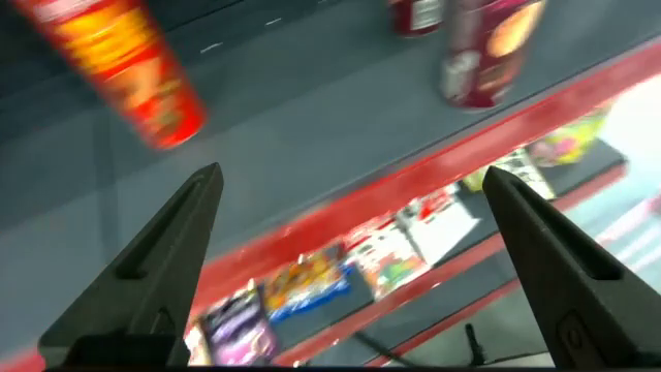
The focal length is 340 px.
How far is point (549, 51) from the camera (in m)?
0.37
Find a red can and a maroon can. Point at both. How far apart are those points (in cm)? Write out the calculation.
Red can: at (101, 31), depth ~ 26.7 cm
Maroon can: at (418, 26), depth ~ 40.6 cm
Difference across the image ~ 29.9 cm
Depth difference = 40.6 - 26.7 = 13.9 cm
Total distance = sqrt(difference across the image**2 + depth difference**2) = sqrt(29.9**2 + 13.9**2) = 33.0 cm
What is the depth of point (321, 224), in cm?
31.6
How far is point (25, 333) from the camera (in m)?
0.30
